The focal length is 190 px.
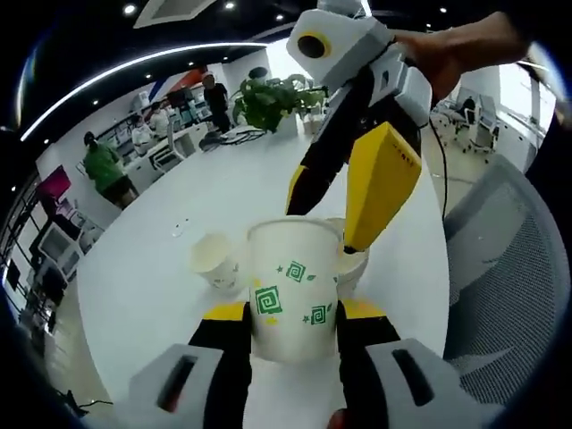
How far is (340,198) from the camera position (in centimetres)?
40.1

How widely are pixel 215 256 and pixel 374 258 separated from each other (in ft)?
0.774

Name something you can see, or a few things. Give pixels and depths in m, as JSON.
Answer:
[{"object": "white tabletop", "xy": [143, 295], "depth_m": 0.291}, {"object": "green-patterned paper cup", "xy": [294, 289], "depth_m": 0.091}, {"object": "single cup", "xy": [214, 259], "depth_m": 0.232}]

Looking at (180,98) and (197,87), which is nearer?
(180,98)

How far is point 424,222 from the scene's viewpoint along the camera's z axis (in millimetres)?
295

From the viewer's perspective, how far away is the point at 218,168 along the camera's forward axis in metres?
0.698

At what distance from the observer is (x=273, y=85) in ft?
2.063

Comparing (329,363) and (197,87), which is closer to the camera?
(329,363)

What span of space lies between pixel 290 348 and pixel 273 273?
0.135ft

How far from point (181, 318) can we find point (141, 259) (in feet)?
0.845

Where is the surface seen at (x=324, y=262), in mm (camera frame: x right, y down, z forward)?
(19, 26, 101)

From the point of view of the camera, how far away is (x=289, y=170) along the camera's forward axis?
1.795 ft

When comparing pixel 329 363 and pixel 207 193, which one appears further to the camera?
pixel 207 193

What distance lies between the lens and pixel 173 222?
0.475 meters

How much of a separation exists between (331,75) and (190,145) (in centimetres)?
313.2

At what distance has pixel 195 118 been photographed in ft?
10.795

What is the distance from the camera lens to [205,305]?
0.265 m

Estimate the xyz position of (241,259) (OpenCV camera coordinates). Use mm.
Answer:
(-89, 82, 329)
